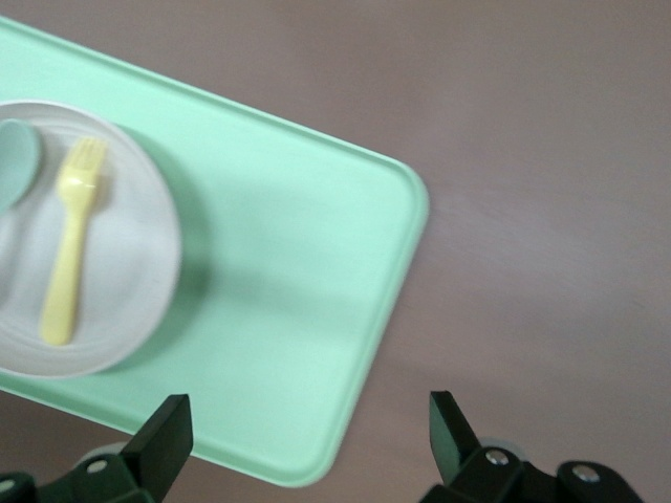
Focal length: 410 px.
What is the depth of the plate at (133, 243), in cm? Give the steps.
Real size ≈ 19.3 cm
Opposite edges: (90, 113), (90, 372)
Apparent size = 372 - 113 = 259 px
Depth = focal length × real size / apparent size = 410 × 19.3 / 259 = 30.6 cm
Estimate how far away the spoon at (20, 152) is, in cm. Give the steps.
Real size ≈ 5.5 cm
Opposite edges: (20, 121), (20, 198)
Apparent size = 198 - 121 = 77 px
Depth = focal length × real size / apparent size = 410 × 5.5 / 77 = 29.3 cm
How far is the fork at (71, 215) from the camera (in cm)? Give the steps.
Real size ≈ 15.9 cm
Opposite edges: (49, 343), (86, 137)
Apparent size = √((86 - 49)² + (343 - 137)²) = 209 px
Depth = focal length × real size / apparent size = 410 × 15.9 / 209 = 31.2 cm
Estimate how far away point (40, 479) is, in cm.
32.9
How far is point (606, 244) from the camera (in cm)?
29.9
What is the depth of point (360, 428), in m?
0.318
